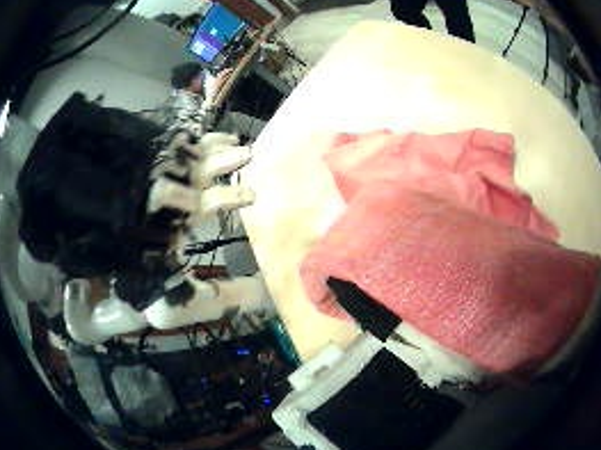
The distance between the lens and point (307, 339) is 13.2 in.
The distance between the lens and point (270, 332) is 18.8 in.
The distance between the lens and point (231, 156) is 5.1 in.
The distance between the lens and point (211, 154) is 5.3 in.
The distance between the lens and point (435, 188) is 6.9 in.
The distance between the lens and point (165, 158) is 4.1 in.
